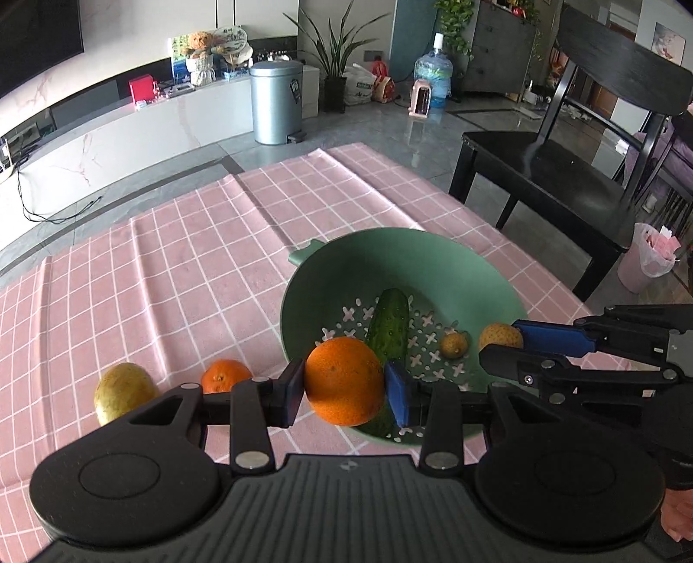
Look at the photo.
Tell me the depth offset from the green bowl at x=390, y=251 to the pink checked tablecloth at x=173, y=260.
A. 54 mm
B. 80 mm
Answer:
A
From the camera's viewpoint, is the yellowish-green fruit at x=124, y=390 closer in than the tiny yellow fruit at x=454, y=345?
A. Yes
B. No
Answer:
A
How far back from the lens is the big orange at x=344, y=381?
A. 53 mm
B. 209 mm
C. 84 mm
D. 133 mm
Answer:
D
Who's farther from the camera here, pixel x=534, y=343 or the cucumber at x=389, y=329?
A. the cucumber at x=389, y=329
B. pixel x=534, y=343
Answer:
A
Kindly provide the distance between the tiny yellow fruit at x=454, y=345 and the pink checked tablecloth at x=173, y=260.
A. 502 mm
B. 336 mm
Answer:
B
